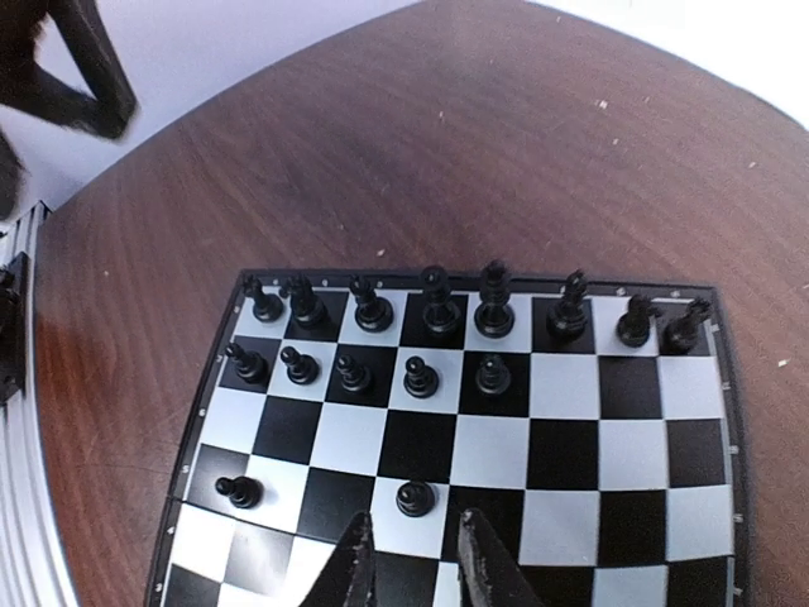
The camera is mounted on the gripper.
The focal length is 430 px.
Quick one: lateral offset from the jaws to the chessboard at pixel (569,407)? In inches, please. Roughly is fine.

right 3 inches

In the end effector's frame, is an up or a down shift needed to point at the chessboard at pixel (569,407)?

down

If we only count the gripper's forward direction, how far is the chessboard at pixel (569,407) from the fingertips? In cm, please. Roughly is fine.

around 8 centimetres

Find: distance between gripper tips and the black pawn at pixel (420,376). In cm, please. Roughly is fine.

around 9 centimetres

